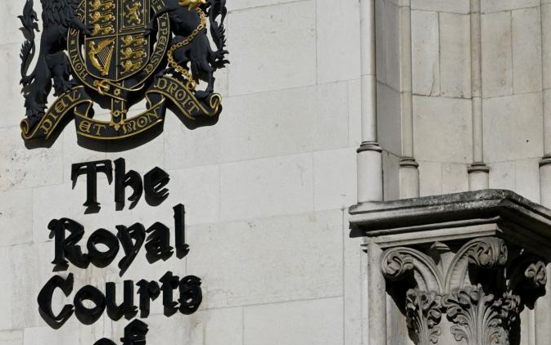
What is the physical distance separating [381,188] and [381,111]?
2.26ft

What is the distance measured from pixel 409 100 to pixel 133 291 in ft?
9.68

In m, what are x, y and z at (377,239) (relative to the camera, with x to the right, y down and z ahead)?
(0.86, 0.56, 21.28)

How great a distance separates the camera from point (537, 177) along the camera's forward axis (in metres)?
21.9

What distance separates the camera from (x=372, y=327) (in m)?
21.1

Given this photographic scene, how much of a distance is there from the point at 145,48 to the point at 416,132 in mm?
2591

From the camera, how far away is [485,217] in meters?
20.9

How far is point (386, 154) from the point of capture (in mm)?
21541

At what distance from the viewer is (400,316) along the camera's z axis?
21.3 metres

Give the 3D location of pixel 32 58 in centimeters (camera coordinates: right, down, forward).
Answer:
(-224, -105, 2328)

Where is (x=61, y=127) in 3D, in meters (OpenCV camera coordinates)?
(-1.94, -0.41, 22.99)

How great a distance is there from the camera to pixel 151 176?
22435 mm

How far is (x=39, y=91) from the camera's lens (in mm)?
23080

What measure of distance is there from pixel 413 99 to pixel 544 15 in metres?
1.38

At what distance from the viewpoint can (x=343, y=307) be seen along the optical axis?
2126cm

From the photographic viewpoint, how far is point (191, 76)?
883 inches

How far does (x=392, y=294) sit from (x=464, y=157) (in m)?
1.53

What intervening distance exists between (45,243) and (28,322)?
731 mm
